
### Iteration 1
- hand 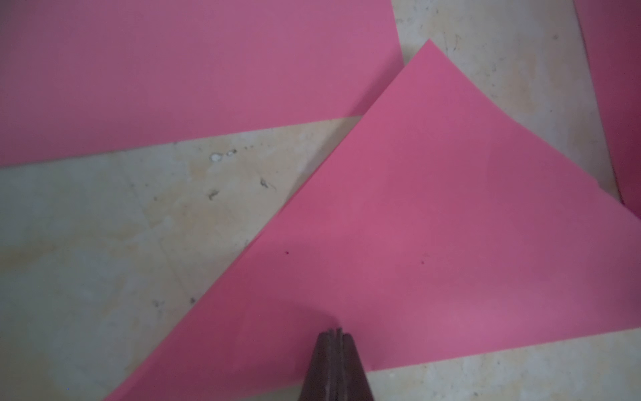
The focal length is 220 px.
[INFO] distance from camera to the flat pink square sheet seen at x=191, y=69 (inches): 3
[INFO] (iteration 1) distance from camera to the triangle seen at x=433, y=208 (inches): 4

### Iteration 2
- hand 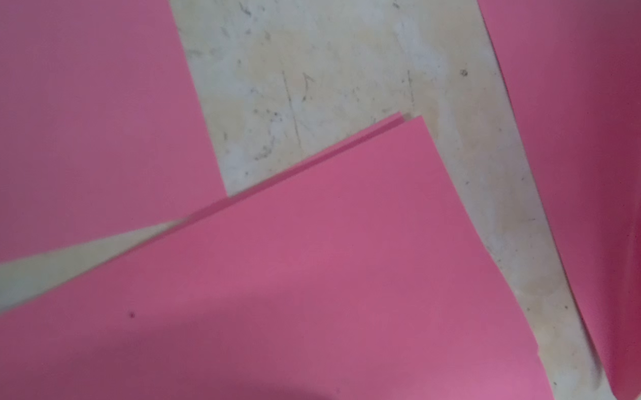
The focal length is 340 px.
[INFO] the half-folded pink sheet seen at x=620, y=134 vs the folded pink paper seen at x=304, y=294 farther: half-folded pink sheet
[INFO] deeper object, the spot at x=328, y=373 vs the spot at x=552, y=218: spot at x=552, y=218
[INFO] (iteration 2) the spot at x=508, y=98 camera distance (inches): 6
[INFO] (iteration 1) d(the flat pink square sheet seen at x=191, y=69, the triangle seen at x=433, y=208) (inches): 4

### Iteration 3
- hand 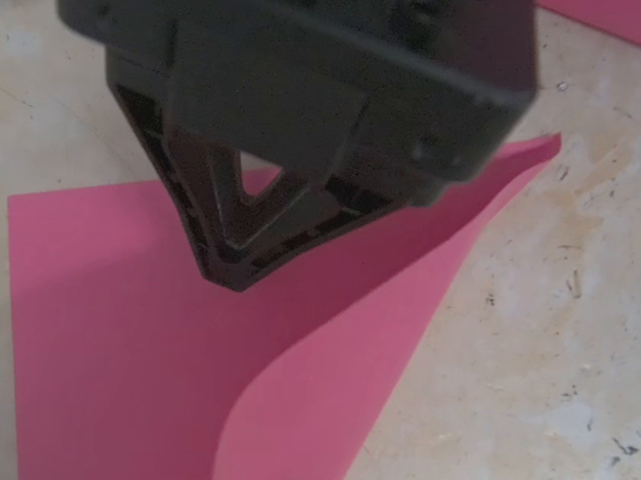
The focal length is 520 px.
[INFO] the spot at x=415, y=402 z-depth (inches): 7
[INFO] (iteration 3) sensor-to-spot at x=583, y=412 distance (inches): 7
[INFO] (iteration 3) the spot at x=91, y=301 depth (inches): 6
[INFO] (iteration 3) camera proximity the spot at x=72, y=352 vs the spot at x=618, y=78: spot at x=72, y=352
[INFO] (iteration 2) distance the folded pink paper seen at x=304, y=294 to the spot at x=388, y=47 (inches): 3
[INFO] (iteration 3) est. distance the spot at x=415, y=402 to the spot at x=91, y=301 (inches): 4
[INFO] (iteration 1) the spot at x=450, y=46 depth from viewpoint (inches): 4
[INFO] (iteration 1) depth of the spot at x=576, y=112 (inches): 5
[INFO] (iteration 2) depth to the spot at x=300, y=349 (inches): 3
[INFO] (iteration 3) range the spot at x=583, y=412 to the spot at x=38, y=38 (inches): 8
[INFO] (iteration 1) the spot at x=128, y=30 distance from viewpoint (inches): 3
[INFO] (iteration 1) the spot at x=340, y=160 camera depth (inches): 4
